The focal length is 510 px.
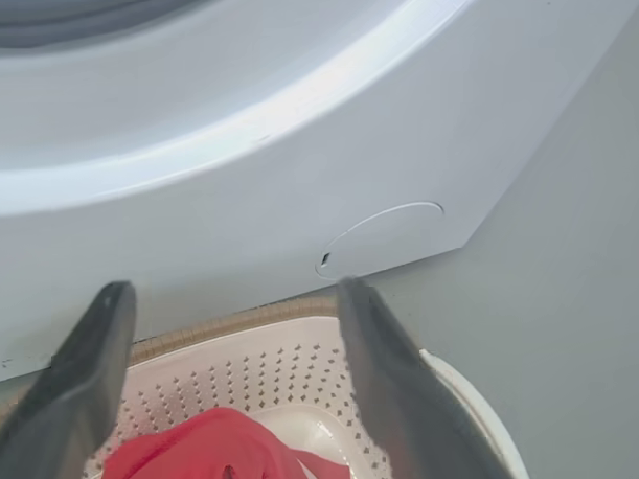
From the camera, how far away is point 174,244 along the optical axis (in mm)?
334

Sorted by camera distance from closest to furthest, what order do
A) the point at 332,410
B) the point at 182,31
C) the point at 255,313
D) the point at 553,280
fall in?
the point at 182,31 < the point at 255,313 < the point at 332,410 < the point at 553,280

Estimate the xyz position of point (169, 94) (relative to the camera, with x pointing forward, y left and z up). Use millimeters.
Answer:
(262, 77, 74)

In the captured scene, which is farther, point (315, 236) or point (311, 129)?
point (315, 236)

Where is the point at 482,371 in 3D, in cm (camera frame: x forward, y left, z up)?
(51.0, -15.2, -12.6)

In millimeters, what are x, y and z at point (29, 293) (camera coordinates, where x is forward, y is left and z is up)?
(318, 190, -35)

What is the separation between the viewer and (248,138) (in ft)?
0.956

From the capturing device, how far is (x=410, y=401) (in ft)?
0.258

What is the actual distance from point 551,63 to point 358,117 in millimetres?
122

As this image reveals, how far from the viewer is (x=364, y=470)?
42.4 cm

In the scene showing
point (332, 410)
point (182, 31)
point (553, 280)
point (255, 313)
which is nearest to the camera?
point (182, 31)

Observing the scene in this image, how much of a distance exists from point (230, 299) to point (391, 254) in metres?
0.149

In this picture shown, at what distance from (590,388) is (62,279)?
1.567 feet

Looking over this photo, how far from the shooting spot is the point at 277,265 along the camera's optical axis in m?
0.410

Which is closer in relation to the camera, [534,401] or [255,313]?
[255,313]

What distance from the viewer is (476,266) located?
57.9 cm

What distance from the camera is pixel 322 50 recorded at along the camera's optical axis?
27.8 cm

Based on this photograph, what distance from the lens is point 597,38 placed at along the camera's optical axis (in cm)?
32.6

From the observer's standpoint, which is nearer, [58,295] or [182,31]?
[182,31]

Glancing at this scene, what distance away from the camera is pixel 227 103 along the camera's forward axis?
280 mm

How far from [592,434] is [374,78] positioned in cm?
39.4

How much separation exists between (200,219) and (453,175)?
0.189m

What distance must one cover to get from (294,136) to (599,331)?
418 mm
